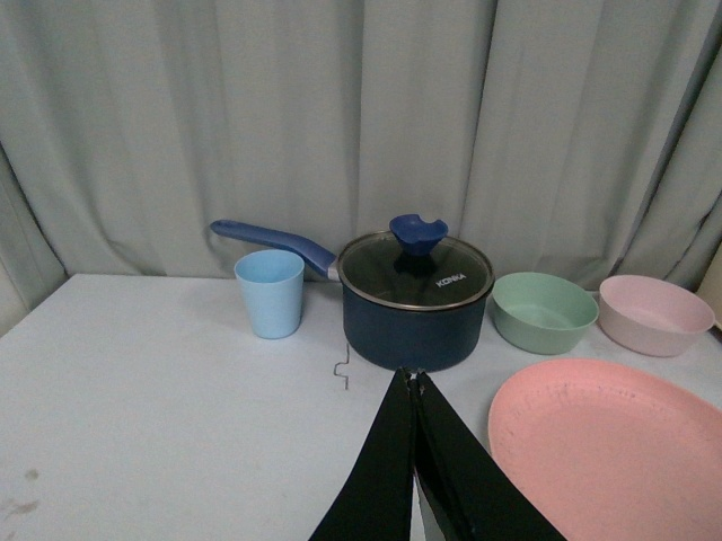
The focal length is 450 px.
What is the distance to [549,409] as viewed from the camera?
1.398 feet

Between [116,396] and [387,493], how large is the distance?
46.6cm

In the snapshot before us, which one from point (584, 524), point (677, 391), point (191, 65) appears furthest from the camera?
point (191, 65)

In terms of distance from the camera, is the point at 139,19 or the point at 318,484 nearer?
the point at 318,484

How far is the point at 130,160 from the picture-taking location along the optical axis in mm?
516

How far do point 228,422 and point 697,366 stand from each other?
512 millimetres

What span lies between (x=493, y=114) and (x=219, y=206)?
0.34 m

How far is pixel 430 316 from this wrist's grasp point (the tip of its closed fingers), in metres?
0.34

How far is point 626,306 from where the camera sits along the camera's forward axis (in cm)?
58.5

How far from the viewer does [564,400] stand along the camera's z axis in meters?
0.44

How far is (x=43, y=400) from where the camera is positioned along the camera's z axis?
0.44 metres

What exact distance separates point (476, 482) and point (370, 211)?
1.613 ft

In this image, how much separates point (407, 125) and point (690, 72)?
0.945ft

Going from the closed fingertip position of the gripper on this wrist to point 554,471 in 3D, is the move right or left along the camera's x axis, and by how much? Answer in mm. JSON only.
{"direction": "right", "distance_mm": 153}

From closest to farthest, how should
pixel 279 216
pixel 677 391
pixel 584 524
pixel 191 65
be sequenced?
1. pixel 584 524
2. pixel 677 391
3. pixel 191 65
4. pixel 279 216

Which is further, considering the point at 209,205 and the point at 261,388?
the point at 209,205

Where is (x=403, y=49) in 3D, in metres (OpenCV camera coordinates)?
(0.042, -0.225, 0.440)

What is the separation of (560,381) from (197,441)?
35.0 centimetres

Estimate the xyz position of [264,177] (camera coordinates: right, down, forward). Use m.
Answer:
(-0.112, -0.116, 0.525)

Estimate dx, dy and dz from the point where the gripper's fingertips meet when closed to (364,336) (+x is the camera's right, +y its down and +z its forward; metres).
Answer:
(-0.004, 0.041, 0.375)

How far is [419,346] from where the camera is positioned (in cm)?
45.6

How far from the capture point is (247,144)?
1.644 feet

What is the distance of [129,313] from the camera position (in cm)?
56.1

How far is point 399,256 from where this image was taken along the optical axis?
504 mm

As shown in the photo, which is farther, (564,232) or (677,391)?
(564,232)

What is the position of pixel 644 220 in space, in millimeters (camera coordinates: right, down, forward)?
(355, -71, 557)

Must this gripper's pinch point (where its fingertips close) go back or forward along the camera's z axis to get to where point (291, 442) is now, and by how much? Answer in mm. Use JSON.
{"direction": "forward", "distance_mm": 299}
